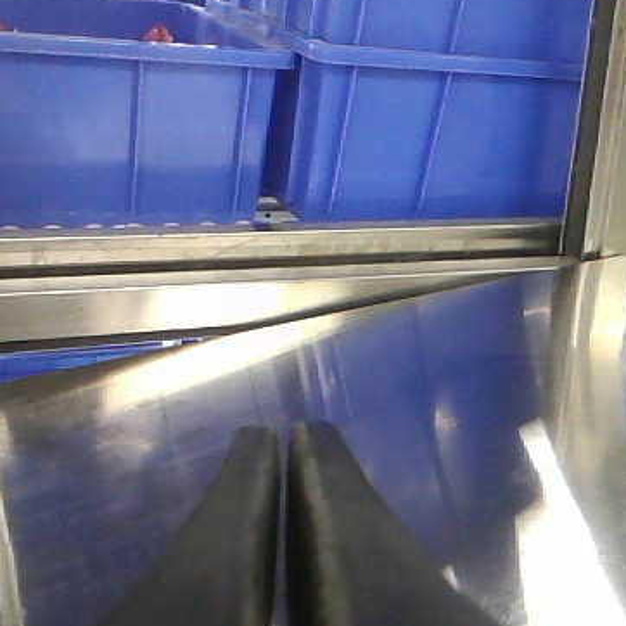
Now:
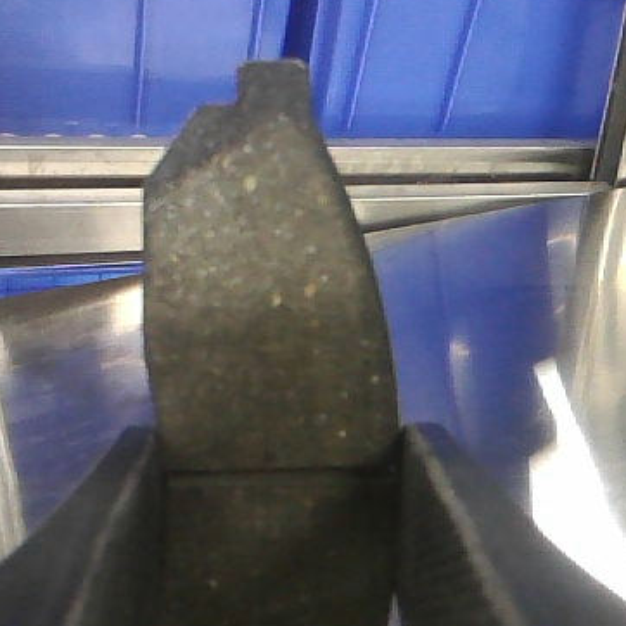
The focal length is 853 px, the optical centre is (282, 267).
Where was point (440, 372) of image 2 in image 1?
[426, 438]
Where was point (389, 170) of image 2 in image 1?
[370, 250]
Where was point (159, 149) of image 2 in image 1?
[154, 237]
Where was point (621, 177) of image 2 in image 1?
[587, 251]
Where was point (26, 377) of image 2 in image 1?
[31, 456]
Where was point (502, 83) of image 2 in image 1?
[471, 167]
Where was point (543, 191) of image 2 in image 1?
[515, 266]
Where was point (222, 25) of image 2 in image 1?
[209, 121]
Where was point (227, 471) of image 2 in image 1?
moved
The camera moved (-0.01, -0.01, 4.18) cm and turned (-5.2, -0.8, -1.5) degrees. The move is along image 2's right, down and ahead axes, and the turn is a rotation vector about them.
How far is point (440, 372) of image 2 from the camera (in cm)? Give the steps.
Same point in image 1: (426, 438)
Lens distortion: small
With the camera's turn undone = (426, 438) rotated by (5.2, 0.8, 1.5) degrees = (433, 363)
Shift in y = 363 - 372 = -9 px, too small to triangulate
Estimated depth ≈ 53.3 cm
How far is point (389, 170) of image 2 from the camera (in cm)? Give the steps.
Same point in image 1: (370, 250)
Lens distortion: small
With the camera's turn undone = (370, 250) rotated by (5.2, 0.8, 1.5) degrees = (384, 175)
Shift in x = 384 - 389 = -5 px, too small to triangulate
Estimated depth ≈ 74.2 cm
